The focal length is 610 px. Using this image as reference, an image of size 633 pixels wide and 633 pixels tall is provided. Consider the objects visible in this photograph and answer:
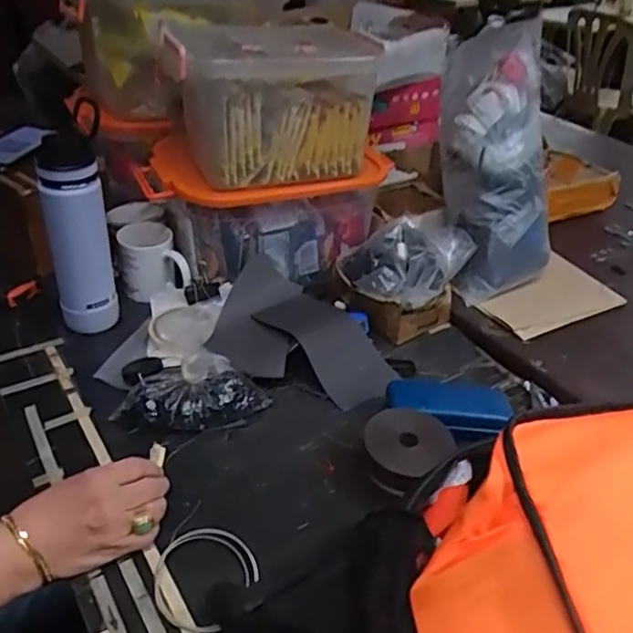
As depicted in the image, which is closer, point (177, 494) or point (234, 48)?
point (177, 494)

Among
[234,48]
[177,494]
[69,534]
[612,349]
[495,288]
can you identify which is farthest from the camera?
[495,288]

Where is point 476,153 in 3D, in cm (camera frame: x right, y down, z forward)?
(24.5, -24.9, 92.7)

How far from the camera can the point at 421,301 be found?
2.756ft

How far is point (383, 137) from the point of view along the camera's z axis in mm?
1191

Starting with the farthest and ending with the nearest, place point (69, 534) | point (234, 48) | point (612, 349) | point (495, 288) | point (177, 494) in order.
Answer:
point (495, 288) → point (612, 349) → point (234, 48) → point (177, 494) → point (69, 534)

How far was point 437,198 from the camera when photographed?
106.6cm

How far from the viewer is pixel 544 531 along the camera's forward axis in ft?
1.31

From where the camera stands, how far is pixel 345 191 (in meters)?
0.90

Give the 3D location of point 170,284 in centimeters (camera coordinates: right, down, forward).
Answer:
(-21.4, -4.7, 88.4)

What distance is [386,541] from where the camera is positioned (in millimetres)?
474

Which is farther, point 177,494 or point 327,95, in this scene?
point 327,95

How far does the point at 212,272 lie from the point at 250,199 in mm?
128

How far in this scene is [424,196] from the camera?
3.494ft

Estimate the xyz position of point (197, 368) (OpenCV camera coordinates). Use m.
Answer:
(-0.139, 0.061, 0.710)

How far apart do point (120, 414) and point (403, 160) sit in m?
0.71

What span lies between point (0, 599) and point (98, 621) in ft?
0.29

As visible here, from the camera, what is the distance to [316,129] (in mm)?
807

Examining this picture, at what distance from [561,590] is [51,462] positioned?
53.8 centimetres

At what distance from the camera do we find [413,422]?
2.170ft

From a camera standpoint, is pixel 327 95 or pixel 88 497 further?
pixel 327 95

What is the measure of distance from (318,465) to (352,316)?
9.93 inches

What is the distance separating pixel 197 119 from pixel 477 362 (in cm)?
51.5
